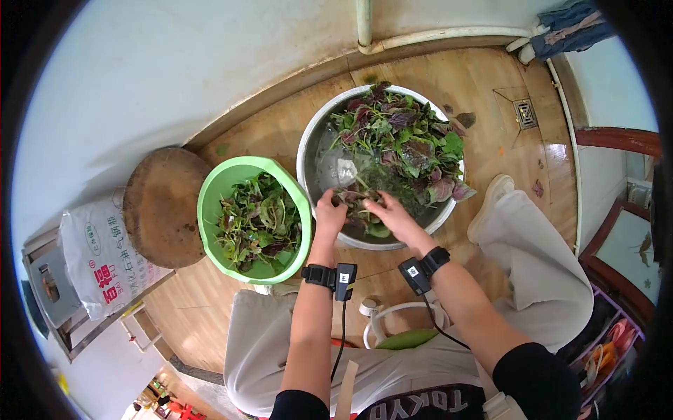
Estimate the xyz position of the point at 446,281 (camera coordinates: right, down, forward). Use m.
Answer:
(0.184, 0.119, 0.335)

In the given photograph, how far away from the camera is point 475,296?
0.961 feet

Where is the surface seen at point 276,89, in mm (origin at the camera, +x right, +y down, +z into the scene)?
(-165, -315, 465)

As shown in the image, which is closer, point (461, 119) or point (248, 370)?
point (248, 370)

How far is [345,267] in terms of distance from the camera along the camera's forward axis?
14.61 inches

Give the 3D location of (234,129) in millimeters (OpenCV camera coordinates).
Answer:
(-337, -264, 583)

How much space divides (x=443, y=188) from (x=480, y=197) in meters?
0.24

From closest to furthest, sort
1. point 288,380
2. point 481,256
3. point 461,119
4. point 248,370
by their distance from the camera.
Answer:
point 288,380 → point 248,370 → point 461,119 → point 481,256

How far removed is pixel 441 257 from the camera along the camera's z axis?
0.35 meters

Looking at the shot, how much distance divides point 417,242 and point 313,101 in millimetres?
453

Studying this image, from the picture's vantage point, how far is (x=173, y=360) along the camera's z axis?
39.69 inches

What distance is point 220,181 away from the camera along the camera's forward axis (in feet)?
1.88

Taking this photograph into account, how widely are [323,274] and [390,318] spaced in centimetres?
44.1

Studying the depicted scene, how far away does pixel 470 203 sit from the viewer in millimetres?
545

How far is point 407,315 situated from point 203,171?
79.9 centimetres

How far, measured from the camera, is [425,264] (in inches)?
14.09

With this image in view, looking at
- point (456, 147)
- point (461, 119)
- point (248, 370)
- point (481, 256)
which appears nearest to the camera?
point (248, 370)

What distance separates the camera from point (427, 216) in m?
0.56

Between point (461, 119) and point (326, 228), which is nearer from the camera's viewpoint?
point (326, 228)

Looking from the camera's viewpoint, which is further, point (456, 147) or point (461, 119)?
point (461, 119)

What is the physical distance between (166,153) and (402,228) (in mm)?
593

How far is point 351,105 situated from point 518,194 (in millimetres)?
429

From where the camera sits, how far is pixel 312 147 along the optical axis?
1.614 ft
